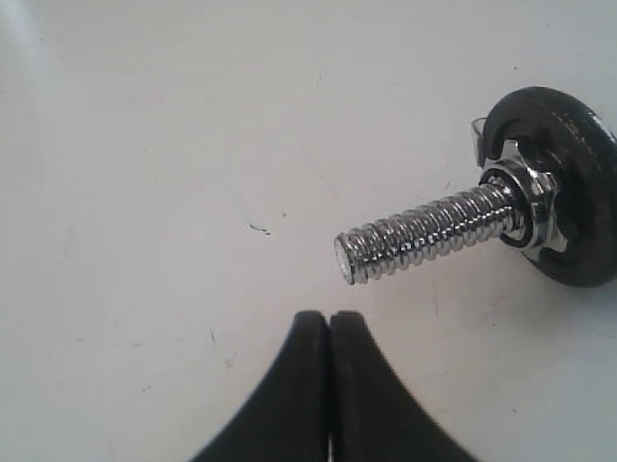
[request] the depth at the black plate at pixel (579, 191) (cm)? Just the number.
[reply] 23.3
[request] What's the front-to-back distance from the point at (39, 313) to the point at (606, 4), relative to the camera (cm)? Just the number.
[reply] 19.9
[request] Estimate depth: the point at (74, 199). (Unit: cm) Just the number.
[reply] 34.0
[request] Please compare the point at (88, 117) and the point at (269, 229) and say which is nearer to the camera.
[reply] point at (269, 229)
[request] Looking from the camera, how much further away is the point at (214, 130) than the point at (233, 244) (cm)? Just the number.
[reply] 7.6
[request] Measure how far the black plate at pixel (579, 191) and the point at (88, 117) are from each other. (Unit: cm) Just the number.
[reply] 30.9
